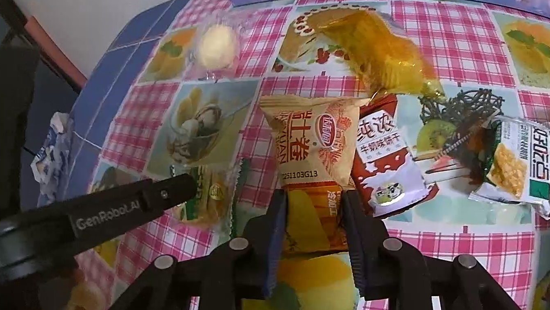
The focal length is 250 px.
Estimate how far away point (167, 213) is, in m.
0.197
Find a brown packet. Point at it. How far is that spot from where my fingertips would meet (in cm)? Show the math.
Where the fingertips would meet: pixel (313, 198), depth: about 12.9 cm
Brown packet: pixel (315, 132), depth: about 12.1 cm
Forward = object depth - fingertip depth = 12.1 - 12.9 = -0.8 cm
Right of the fingertips: about 0.1 cm
Down from the fingertips: about -3.5 cm
Straight-line distance = sqrt(forward^2 + right^2 + down^2) = sqrt((-0.8)^2 + 0.1^2 + (-3.5)^2) = 3.6 cm
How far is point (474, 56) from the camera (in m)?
0.196
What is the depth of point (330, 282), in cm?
14.3
